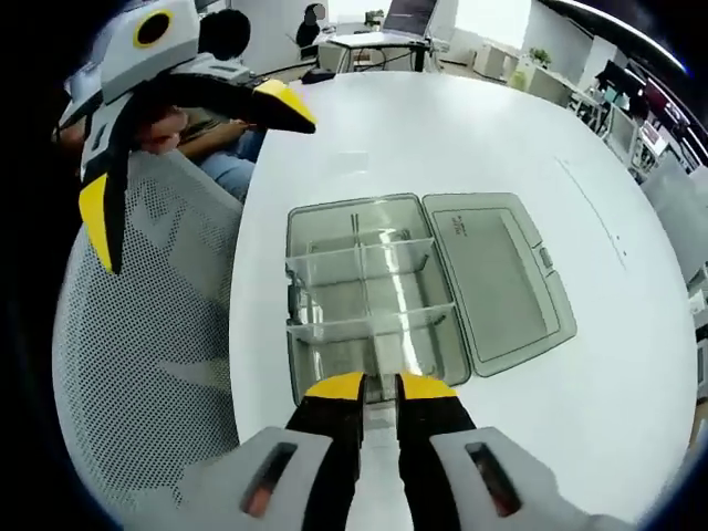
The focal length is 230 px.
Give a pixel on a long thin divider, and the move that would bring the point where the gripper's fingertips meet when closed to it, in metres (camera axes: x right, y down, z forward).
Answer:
(374, 360), offset (-0.010, 0.018, 0.054)

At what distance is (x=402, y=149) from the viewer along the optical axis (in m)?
0.31

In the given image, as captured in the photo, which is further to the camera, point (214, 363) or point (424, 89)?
point (424, 89)

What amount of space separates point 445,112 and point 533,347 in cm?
45.4

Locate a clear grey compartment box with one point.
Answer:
[332,290]

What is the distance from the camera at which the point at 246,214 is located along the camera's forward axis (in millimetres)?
257

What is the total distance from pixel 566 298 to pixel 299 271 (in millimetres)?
240

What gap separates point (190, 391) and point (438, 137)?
47.4 centimetres

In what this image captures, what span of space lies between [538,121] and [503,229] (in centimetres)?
55.5

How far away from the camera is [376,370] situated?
17.8 centimetres

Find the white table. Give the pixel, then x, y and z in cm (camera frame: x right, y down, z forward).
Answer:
(520, 133), at (32.6, -30.2, 37.3)

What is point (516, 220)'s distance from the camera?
211 millimetres

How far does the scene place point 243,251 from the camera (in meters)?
0.23

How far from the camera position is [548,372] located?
0.551ft

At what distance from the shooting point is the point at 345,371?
177 millimetres

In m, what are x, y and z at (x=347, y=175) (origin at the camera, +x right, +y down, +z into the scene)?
(-0.031, -0.122, 0.282)

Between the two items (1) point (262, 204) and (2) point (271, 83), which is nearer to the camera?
(2) point (271, 83)

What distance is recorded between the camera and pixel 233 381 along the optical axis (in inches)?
6.62

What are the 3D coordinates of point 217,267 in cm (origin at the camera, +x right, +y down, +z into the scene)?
(-17.9, -0.4, 22.8)

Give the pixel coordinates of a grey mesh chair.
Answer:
[144,365]

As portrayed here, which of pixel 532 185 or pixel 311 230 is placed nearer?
pixel 311 230
